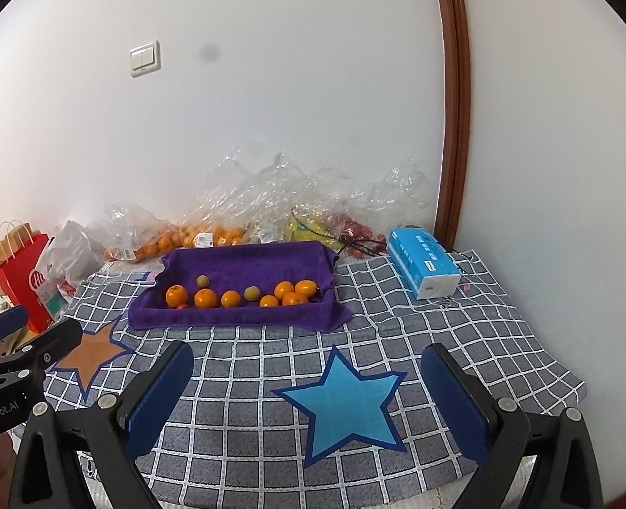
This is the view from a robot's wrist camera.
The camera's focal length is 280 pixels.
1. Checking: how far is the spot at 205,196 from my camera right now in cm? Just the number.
61.8
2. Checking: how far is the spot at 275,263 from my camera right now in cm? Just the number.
57.7
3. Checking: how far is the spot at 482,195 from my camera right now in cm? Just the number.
58.4
